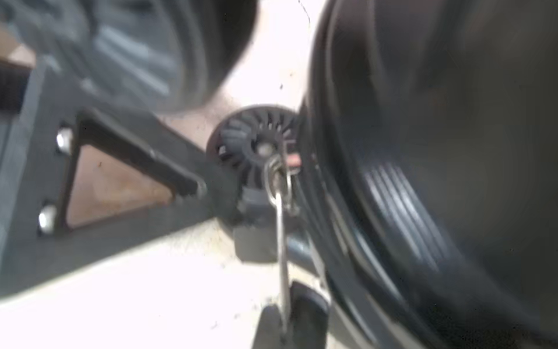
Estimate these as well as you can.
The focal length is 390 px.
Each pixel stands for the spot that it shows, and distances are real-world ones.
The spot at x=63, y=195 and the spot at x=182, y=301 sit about 10 centimetres from each other.
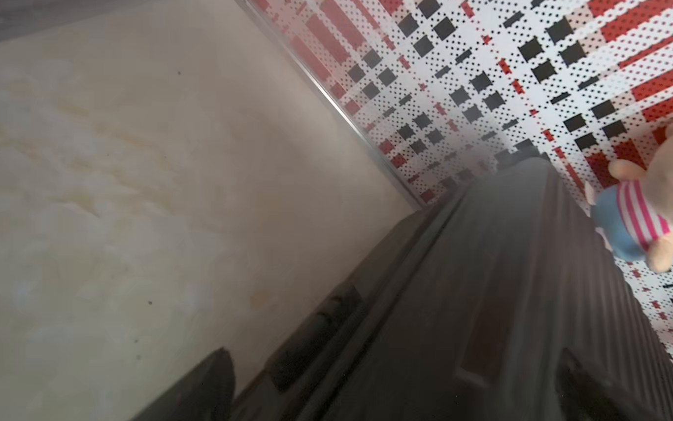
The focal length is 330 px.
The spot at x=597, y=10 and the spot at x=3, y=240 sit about 51 centimetres from each other.
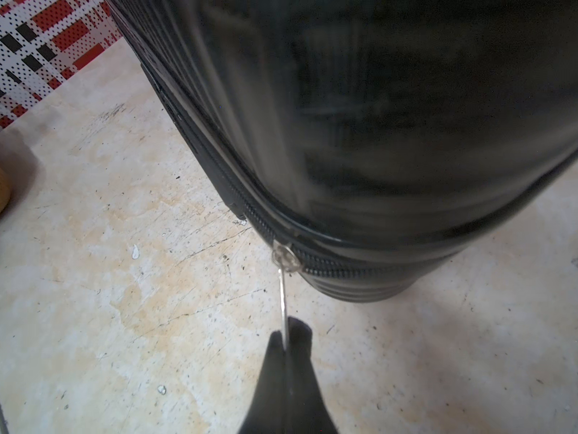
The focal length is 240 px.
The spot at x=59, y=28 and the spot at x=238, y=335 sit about 66 centimetres from each other.
